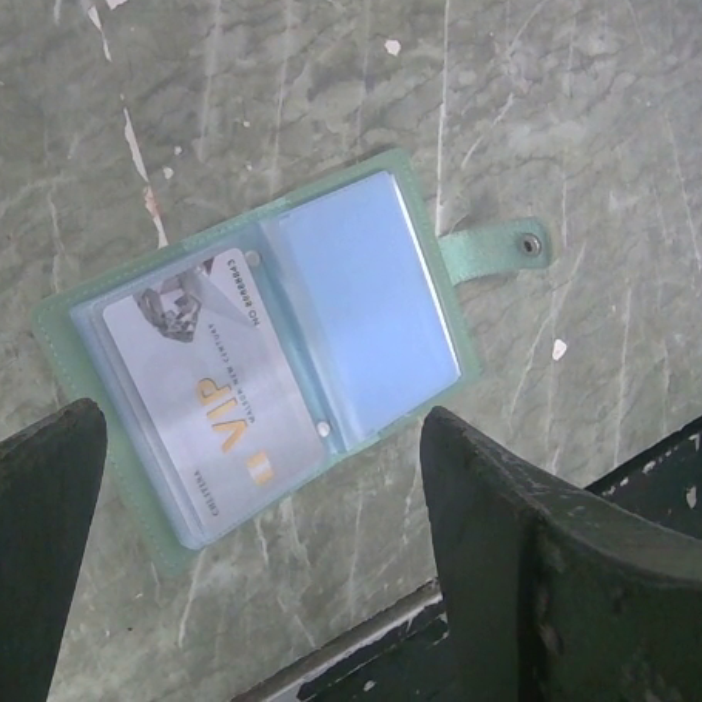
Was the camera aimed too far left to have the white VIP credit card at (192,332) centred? no
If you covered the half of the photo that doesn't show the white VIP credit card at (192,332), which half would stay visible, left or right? left
